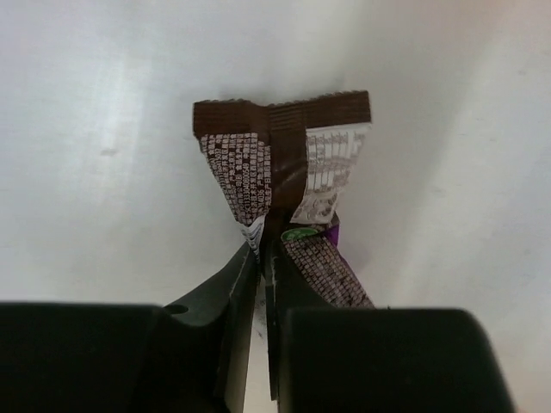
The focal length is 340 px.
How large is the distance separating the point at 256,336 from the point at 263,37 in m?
0.141

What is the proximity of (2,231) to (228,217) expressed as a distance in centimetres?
9.9

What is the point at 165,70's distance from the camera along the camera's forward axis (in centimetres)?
13.3

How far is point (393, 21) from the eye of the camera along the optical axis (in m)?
0.135

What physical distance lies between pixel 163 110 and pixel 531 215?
18.4 centimetres

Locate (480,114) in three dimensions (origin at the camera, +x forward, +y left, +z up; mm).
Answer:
(150, -92, 44)

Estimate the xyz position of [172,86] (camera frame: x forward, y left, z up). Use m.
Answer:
(0.135, 0.041, 0.050)

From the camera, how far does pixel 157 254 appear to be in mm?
156

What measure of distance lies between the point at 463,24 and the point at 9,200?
20.5cm

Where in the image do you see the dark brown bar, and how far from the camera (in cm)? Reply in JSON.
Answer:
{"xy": [258, 158], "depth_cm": 11.4}

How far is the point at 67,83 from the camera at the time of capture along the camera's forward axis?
131mm

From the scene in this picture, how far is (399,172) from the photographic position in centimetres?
15.5

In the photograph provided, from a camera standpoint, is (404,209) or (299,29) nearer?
(299,29)

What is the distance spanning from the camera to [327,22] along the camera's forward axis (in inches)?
5.23

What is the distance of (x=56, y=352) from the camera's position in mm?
31

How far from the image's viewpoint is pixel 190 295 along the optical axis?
87mm

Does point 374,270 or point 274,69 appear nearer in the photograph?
point 274,69

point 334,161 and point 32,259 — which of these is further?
point 32,259
